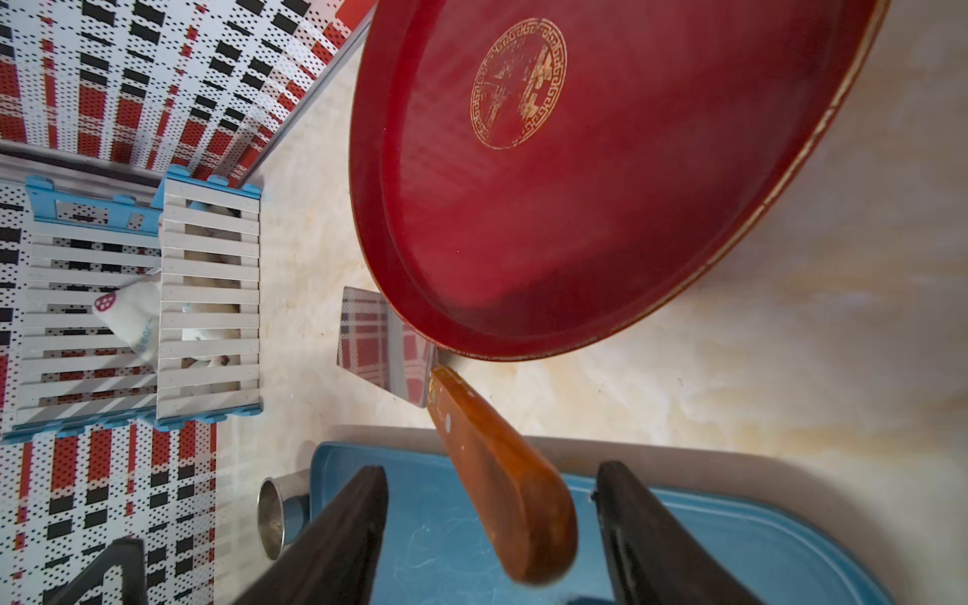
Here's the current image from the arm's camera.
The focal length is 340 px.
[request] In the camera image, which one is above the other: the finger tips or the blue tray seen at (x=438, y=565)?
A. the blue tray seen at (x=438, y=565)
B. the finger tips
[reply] B
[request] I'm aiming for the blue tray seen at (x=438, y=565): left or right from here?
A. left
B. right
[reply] A
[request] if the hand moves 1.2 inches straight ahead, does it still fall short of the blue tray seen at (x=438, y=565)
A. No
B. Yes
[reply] B
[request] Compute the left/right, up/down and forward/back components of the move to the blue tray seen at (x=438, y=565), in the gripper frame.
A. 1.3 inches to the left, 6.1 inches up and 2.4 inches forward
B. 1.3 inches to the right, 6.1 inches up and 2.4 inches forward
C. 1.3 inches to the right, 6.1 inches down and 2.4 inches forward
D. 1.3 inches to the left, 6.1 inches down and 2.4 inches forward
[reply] D
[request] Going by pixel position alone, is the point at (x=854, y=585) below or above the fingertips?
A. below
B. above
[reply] A
